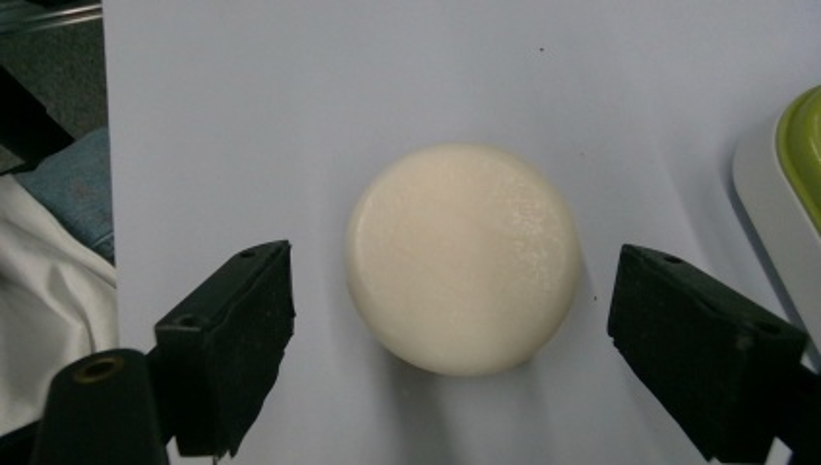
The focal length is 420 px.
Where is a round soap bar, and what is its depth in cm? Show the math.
Location: (461, 256)
Edges: (347, 259), (581, 259)
Size in the image = 581 − 347 = 234 px
True size ≈ 6.2 cm
Depth = focal length × true size / size in the image = 420 × 6.2 / 234 = 11.1 cm
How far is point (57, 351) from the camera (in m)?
0.227
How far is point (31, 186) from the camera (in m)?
0.280
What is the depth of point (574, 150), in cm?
15.4
